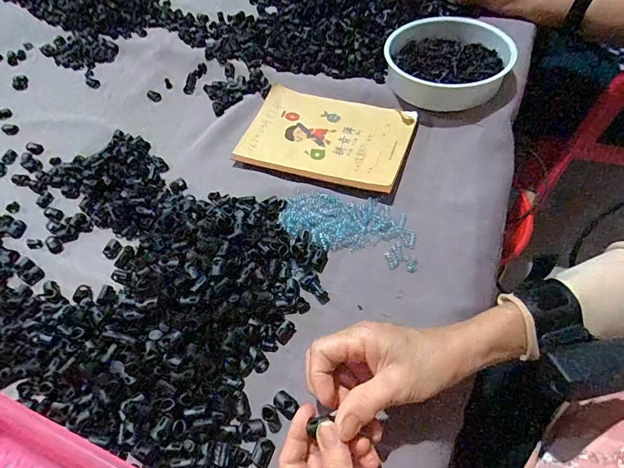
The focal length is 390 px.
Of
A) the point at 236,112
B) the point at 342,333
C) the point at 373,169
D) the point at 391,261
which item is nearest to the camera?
the point at 342,333

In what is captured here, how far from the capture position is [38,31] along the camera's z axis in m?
0.721

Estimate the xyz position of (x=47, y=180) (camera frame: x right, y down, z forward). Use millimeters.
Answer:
(-344, -70, 511)

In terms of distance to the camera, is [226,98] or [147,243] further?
[226,98]

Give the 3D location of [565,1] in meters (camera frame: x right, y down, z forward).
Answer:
(0.409, -0.374, 0.633)

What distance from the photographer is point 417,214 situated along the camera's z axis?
0.445 m

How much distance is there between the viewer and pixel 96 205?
47.4cm

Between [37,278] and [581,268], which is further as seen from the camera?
[37,278]

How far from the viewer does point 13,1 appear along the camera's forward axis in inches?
30.83

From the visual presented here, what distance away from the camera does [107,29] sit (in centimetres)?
68.0

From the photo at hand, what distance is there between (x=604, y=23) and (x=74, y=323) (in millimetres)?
797

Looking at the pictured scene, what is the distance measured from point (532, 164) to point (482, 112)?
38.3 centimetres

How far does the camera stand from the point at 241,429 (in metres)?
0.324

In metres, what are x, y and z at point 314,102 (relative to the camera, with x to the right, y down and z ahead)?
(0.004, -0.183, 0.547)

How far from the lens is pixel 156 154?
0.531 metres

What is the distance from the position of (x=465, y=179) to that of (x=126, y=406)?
0.420 m

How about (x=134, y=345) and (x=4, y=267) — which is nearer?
(x=134, y=345)

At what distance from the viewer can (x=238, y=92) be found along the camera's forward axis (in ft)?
1.906

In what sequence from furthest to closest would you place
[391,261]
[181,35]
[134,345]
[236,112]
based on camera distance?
[181,35] > [236,112] > [391,261] > [134,345]

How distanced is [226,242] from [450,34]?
0.440m

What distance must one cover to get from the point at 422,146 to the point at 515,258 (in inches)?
10.70

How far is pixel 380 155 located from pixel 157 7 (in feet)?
1.710

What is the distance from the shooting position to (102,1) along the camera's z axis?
2.247 feet
